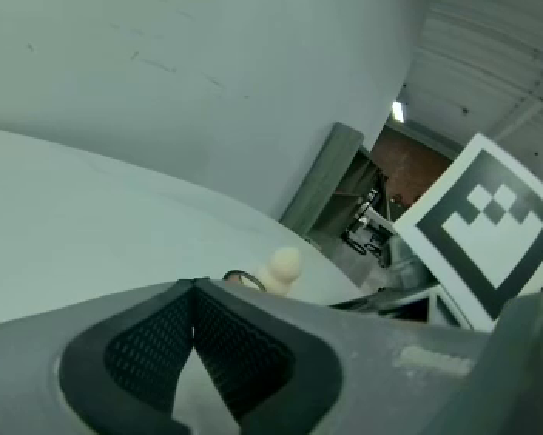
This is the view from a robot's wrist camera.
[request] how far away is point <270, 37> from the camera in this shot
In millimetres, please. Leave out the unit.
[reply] 458
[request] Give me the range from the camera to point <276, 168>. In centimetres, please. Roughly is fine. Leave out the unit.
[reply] 83
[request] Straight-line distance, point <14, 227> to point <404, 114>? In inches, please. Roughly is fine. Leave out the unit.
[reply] 240
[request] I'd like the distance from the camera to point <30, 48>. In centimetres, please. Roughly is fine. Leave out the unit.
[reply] 14
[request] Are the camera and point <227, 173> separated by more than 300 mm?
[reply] yes
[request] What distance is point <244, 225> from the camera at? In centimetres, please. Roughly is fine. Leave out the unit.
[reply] 38
